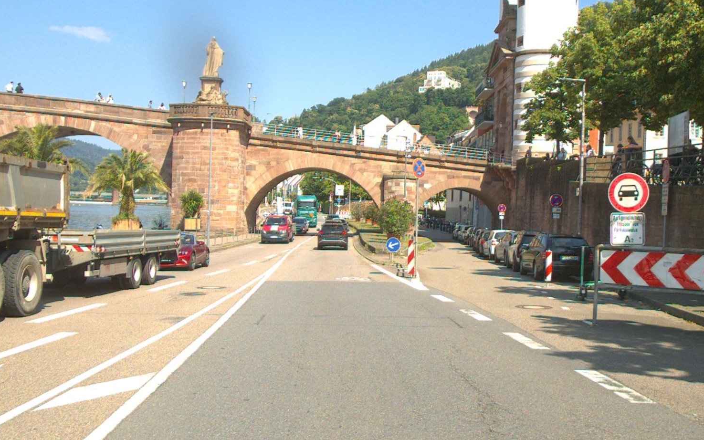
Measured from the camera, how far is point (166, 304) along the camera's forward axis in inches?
593

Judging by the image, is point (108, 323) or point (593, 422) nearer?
point (593, 422)

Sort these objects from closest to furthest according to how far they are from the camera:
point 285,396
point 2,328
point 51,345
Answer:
1. point 285,396
2. point 51,345
3. point 2,328

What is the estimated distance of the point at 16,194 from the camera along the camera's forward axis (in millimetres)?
12313

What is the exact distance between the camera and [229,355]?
914cm

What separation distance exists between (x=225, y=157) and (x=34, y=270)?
47.6 m

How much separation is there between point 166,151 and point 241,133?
735 cm

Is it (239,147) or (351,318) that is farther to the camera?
(239,147)

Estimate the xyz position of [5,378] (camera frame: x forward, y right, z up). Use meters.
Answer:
(7.69, -3.48, -1.52)

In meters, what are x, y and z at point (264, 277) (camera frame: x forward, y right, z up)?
(22.39, -2.55, -1.61)

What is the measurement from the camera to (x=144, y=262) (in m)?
19.6

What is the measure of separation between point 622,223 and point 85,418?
74.0ft

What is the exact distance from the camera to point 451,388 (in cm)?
734

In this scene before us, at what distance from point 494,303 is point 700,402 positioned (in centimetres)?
860

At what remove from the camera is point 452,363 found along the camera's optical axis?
8.65 m

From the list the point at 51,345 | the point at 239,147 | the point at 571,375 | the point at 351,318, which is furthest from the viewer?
the point at 239,147

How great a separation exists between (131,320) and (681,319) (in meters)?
9.45

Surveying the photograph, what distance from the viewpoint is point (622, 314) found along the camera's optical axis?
14081 millimetres

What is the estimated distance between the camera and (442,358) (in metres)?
9.13

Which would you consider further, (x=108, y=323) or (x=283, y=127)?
(x=283, y=127)

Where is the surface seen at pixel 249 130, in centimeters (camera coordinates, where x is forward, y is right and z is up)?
(6474, -859, 719)

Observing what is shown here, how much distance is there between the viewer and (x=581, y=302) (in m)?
16.2

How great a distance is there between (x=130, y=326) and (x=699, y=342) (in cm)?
823
